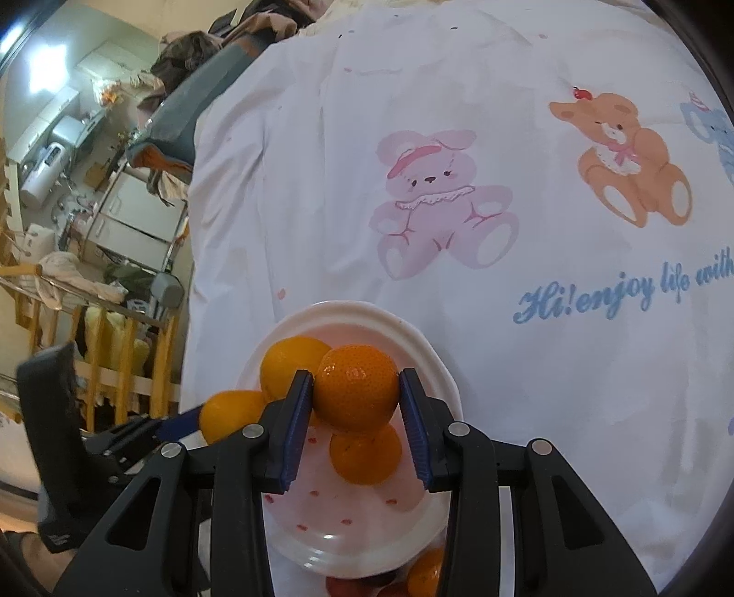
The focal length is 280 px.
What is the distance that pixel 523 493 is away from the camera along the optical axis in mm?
56

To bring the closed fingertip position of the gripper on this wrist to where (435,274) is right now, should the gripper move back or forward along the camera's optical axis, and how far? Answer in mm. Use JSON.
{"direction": "forward", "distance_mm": 47}

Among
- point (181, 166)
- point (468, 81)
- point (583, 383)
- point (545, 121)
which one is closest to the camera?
point (583, 383)

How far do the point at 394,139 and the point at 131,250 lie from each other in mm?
2413

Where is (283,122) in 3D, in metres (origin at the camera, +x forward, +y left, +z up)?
(0.366, 0.113, 0.287)

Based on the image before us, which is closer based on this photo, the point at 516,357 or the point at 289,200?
the point at 516,357

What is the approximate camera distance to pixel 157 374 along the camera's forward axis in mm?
1197

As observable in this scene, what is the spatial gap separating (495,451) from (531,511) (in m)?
0.03

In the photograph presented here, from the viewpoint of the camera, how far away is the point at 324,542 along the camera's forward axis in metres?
0.15

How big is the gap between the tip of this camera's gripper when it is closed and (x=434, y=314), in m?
0.07

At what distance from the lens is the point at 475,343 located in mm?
149

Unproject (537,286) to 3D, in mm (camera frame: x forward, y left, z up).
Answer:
(135, -102, 11)

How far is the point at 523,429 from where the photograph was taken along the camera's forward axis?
0.394ft

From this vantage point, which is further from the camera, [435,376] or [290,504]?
[290,504]

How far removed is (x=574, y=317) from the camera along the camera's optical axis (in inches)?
4.68

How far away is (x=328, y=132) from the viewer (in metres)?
0.25

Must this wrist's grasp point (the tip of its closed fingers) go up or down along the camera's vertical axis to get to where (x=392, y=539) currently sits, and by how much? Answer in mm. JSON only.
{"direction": "down", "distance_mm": 105}

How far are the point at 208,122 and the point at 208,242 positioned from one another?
0.24m

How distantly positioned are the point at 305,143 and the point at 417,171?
0.17 metres

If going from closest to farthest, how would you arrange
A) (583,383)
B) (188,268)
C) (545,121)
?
(583,383) < (545,121) < (188,268)

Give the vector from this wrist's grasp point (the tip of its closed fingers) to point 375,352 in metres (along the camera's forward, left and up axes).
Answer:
(-0.006, -0.008, 0.016)

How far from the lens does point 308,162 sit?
28.4 cm

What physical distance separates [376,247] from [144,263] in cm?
242.1

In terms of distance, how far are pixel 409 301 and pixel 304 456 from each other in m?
0.14

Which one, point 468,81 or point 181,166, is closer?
point 468,81

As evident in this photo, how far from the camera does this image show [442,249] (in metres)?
0.18

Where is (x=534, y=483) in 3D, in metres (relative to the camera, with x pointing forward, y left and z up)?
(0.051, -0.046, -0.046)
